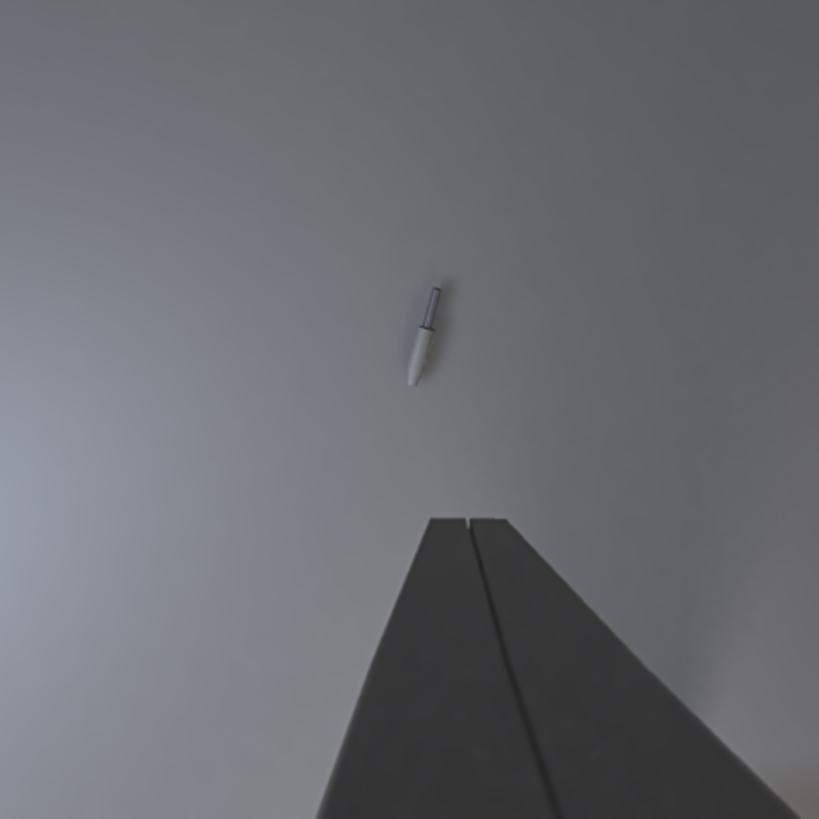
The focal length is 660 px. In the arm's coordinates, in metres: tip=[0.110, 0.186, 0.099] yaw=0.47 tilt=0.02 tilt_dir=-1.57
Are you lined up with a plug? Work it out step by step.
Plug: at (422, 342)
Where the gripper would land: (434, 334)
Offset right in the image: about -0.005 m
Offset up in the image: about -0.002 m
Image right, in the arm's axes = (cos(yaw), sin(yaw)) = (cos(0.47), sin(0.47)) = (0.892, 0.453)
Image up, in the arm's axes = (-sin(yaw), cos(yaw)) = (-0.453, 0.892)
Move = offset right * image right + offset up * image up = -0.005 * (0.892, 0.453) + (-0.002) * (-0.453, 0.892) = (-0.004, -0.004) m
New position = tip + move = (0.110, 0.186) + (-0.004, -0.004) = (0.106, 0.182) m
Length of the move = sqrt((-0.004)^2 + (-0.004)^2) = 0.006 m
Lined up (within 0.02 m)? 0.006 < 0.02, so yes
